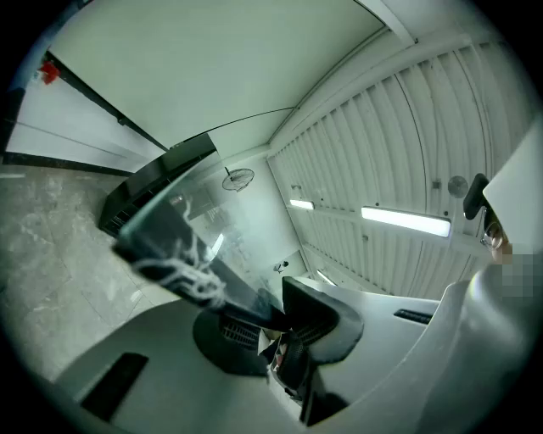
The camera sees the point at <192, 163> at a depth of 65.3 cm.
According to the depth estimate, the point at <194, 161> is 65.6 cm from the camera.
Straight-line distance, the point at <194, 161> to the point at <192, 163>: 1.8 cm.
